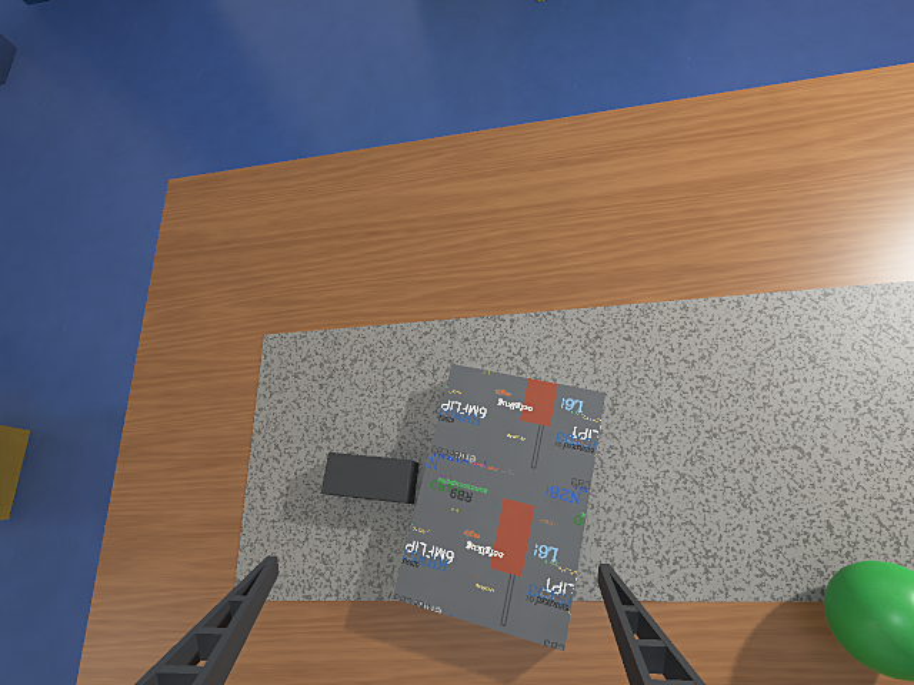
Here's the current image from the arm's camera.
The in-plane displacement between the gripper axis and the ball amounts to 9.9 inches to the right and 4.7 inches down.
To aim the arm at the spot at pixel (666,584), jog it 6.1 inches to the right and 6.1 inches down.
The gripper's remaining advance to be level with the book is 8.0 inches.
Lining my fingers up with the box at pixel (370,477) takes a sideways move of 2.8 inches to the left.
